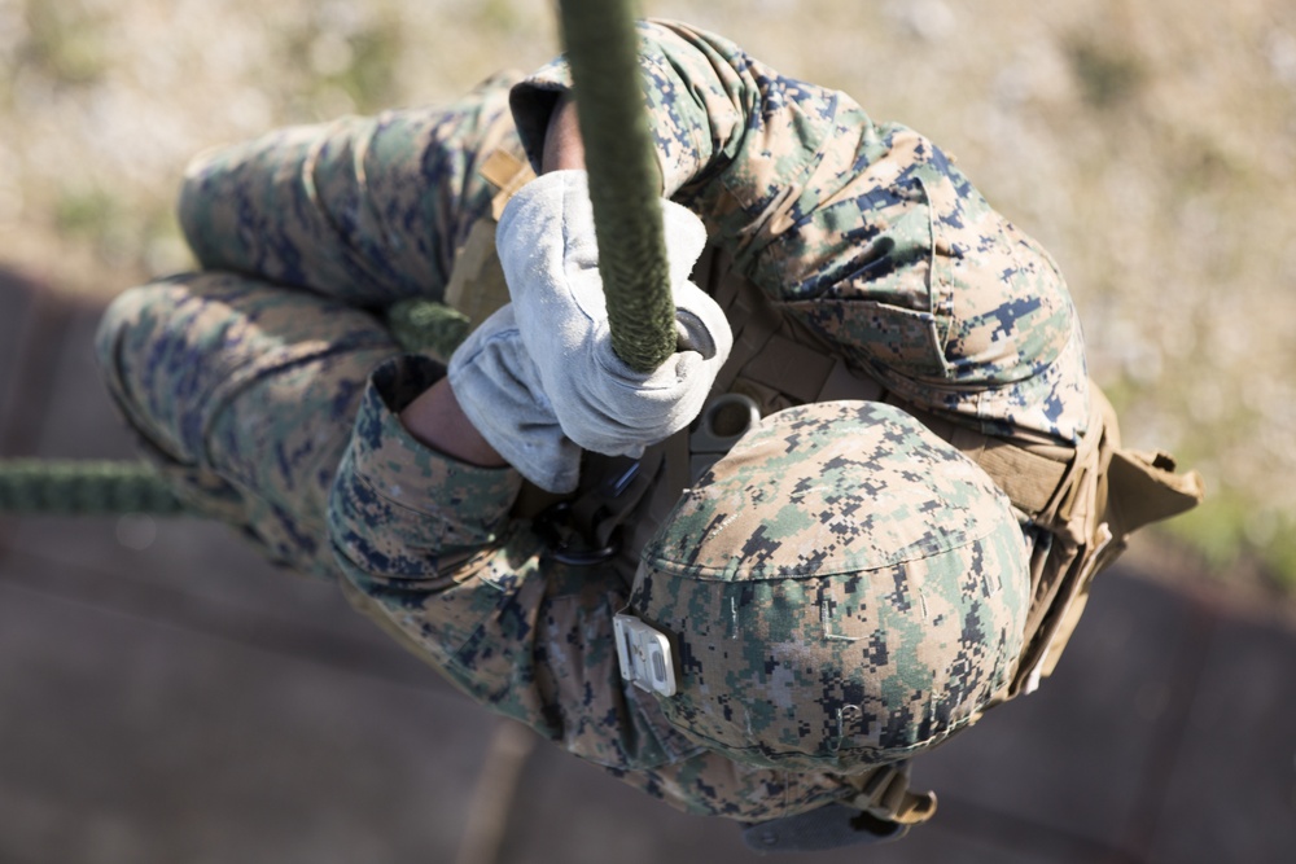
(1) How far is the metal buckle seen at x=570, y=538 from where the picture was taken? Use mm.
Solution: Approx. 1527 mm
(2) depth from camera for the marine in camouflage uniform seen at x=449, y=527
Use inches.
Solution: Approx. 56 in
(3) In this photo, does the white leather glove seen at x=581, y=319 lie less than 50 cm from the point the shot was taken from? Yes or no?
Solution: No
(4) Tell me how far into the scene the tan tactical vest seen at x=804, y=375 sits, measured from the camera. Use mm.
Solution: Approx. 1480 mm
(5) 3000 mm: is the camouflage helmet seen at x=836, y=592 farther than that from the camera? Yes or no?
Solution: No
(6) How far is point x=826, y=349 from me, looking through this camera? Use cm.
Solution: Approx. 149 cm
